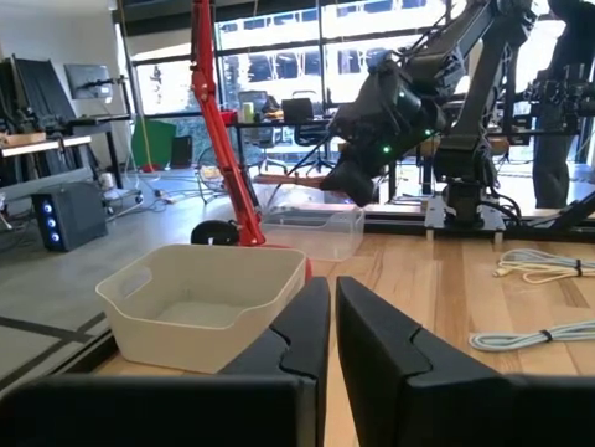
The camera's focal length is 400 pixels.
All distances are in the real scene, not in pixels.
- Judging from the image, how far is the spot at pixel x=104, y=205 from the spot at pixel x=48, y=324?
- Looks like 197 centimeters.
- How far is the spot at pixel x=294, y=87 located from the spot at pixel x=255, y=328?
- Somewhere around 463 centimeters.
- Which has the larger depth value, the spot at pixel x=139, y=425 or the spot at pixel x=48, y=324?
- That's the spot at pixel x=48, y=324.
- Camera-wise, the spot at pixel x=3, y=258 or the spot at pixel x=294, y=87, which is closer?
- The spot at pixel x=3, y=258 is nearer the lens.
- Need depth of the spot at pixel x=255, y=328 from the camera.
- Its depth is about 35 centimeters.
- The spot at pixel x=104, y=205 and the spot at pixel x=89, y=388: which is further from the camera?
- The spot at pixel x=104, y=205 lies farther out.
